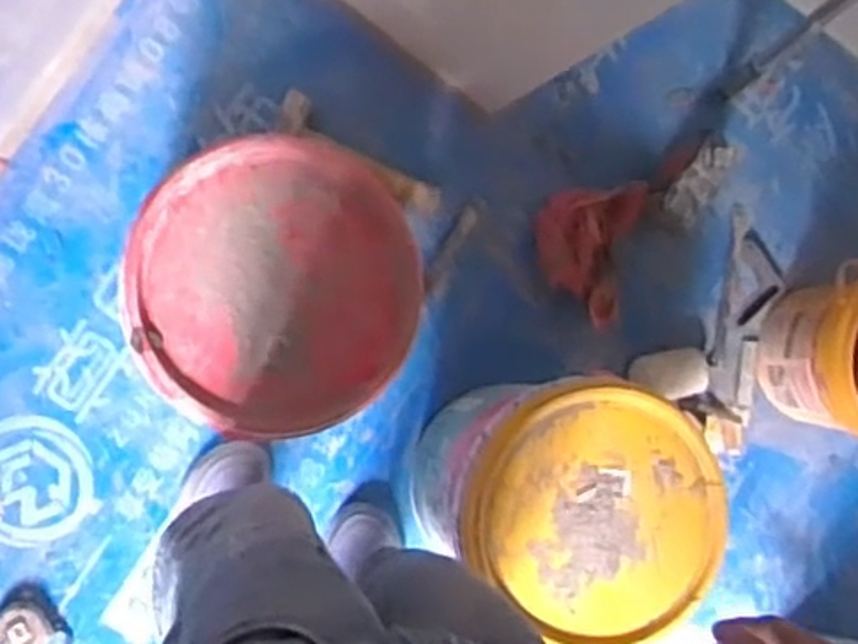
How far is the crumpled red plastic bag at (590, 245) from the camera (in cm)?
148.9
